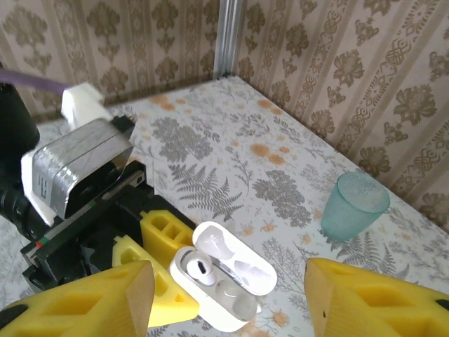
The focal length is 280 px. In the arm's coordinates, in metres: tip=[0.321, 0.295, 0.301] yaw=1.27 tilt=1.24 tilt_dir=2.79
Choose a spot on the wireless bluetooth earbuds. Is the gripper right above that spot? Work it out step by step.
Wireless bluetooth earbuds: pixel (200, 269)
Where the gripper would land: below the picture
Gap right in the picture ≈ -0.007 m
Gap up in the picture ≈ 0.032 m
Picture right, in the arm's axes = (cos(yaw), sin(yaw)) = (cos(1.27), sin(1.27)) = (0.296, 0.955)
Picture up, in the arm's axes = (-sin(yaw), cos(yaw)) = (-0.955, 0.296)
Move = gap right · picture right + gap up · picture up = -0.007 · (0.296, 0.955) + 0.032 · (-0.955, 0.296) = (-0.033, 0.003) m
Target = tip + move = (0.321, 0.295) + (-0.033, 0.003) = (0.288, 0.298) m
Distance to move = √((-0.033)² + 0.003²) = 0.033 m
Lined up (within 0.02 m)? 0.033 ≥ 0.02, so no
